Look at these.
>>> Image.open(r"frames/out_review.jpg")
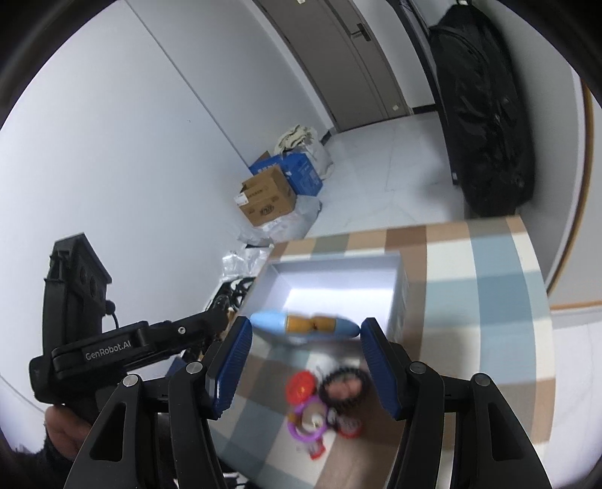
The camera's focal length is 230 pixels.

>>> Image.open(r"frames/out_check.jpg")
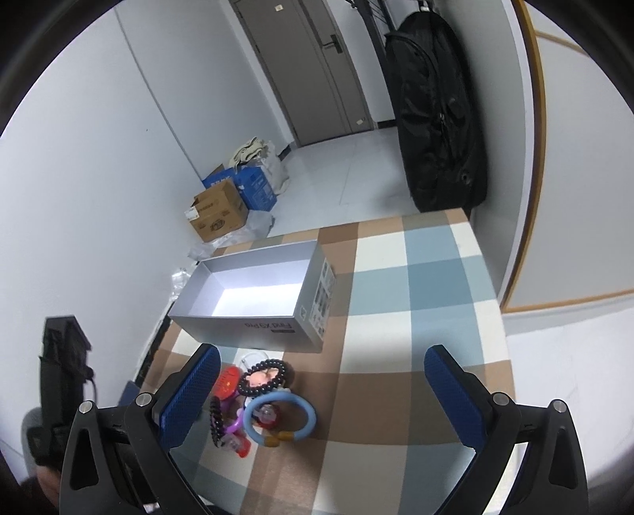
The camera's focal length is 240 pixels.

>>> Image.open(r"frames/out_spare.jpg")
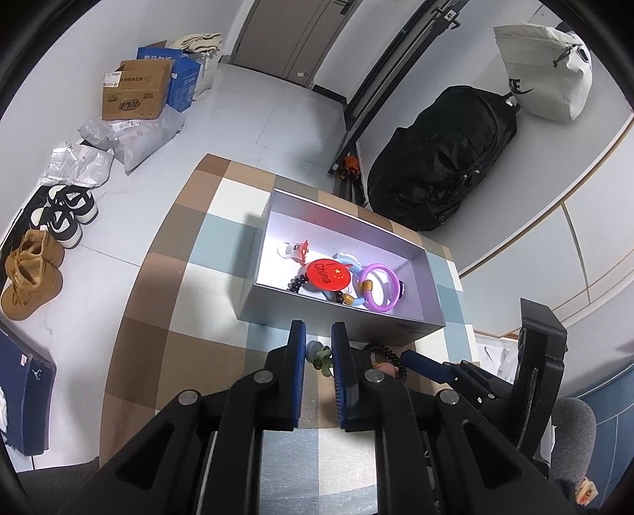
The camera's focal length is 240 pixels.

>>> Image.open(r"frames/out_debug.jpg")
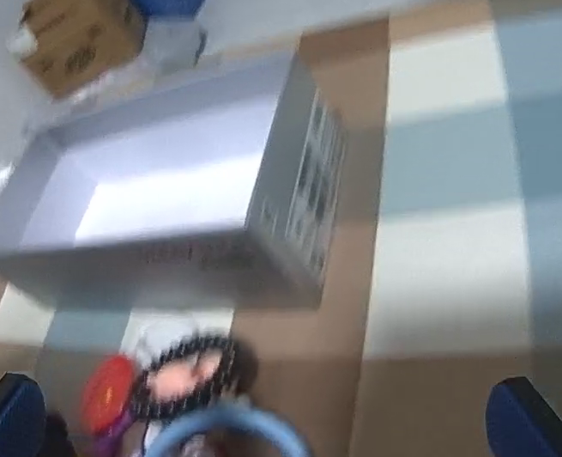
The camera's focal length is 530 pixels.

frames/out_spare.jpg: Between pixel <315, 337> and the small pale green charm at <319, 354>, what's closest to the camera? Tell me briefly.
It looks like the small pale green charm at <319, 354> is nearer.
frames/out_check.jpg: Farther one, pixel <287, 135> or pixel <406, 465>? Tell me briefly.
I'd go with pixel <287, 135>.
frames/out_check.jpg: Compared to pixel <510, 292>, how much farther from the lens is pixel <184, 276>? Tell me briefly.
Something like 63.6 cm.
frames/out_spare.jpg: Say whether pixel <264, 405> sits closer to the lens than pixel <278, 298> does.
Yes.
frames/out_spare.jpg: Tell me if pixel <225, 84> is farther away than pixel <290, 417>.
Yes.
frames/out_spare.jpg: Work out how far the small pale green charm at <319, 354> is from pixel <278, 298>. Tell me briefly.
Close to 5.4 cm.
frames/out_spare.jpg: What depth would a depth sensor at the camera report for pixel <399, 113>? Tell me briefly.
About 93.6 cm from the camera.
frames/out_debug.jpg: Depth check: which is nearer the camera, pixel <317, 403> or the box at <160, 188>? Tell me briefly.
Pixel <317, 403>, by the look of it.
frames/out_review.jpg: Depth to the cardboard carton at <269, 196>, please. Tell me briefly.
That's 114.3 cm.
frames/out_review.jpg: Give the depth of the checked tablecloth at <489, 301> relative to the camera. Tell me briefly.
19.0 cm.
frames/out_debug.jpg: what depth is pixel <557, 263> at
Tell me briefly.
Roughly 17.9 cm from the viewpoint.
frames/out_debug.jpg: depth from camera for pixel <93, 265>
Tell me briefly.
Its depth is about 22.5 cm.
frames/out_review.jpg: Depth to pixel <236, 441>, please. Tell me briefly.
Estimated at 21.2 cm.
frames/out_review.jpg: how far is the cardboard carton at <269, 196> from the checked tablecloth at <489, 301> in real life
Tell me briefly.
It comes to 109.6 cm.
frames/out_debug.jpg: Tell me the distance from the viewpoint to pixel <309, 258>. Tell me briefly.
That's 21.4 cm.
